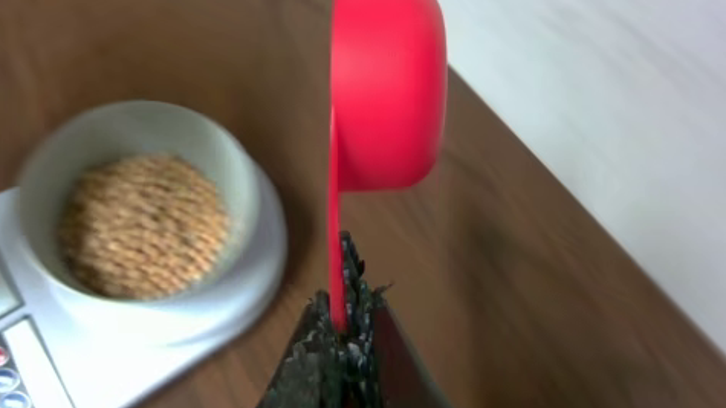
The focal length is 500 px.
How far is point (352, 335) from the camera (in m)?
0.082
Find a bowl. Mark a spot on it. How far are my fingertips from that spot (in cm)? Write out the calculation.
Where the fingertips would meet: at (332, 347), depth: about 9.5 cm
Bowl: at (129, 129), depth: about 29.6 cm
Forward = object depth - fingertip depth = 29.6 - 9.5 = 20.1 cm
Right of the fingertips: about -12.2 cm
Down from the fingertips: about -5.7 cm
Distance = sqrt(forward^2 + right^2 + down^2) = sqrt(20.1^2 + (-12.2)^2 + (-5.7)^2) = 24.2 cm
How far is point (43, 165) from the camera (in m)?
0.263
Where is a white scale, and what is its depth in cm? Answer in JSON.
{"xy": [26, 364], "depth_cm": 26.4}
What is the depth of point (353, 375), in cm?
7.2
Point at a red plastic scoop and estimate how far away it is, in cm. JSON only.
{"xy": [379, 90], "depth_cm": 9.9}
